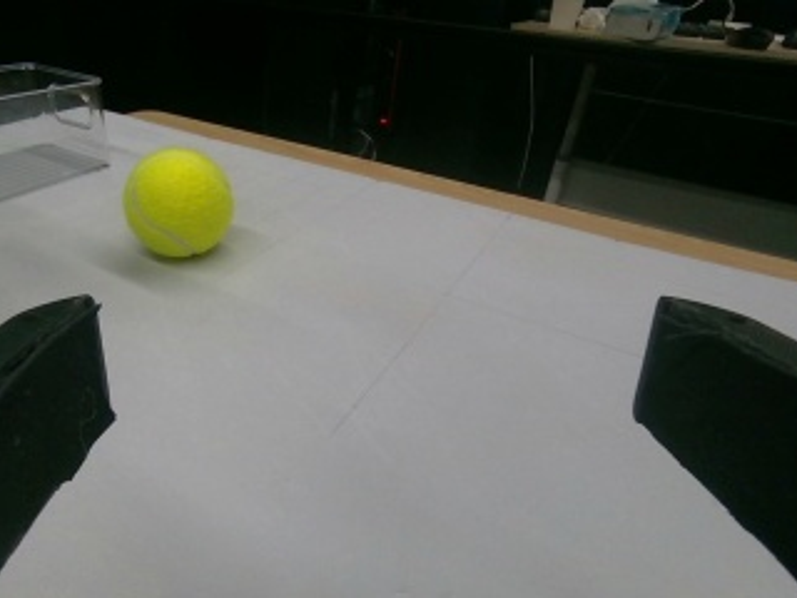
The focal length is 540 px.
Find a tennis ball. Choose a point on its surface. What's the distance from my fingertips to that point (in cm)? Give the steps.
Where the fingertips would meet: at (368, 330), depth ≈ 11.2 cm
Tennis ball: at (178, 188), depth ≈ 30.6 cm
Ahead = object depth - fingertip depth = 30.6 - 11.2 = 19.4 cm
Right of the fingertips ≈ -9.2 cm
Down from the fingertips ≈ -6.9 cm
Total distance = √(ahead² + right² + down²) = √(19.4² + (-9.2)² + (-6.9)²) = 22.6 cm
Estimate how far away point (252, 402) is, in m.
0.236
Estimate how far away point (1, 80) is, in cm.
45.4
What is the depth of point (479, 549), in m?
0.183
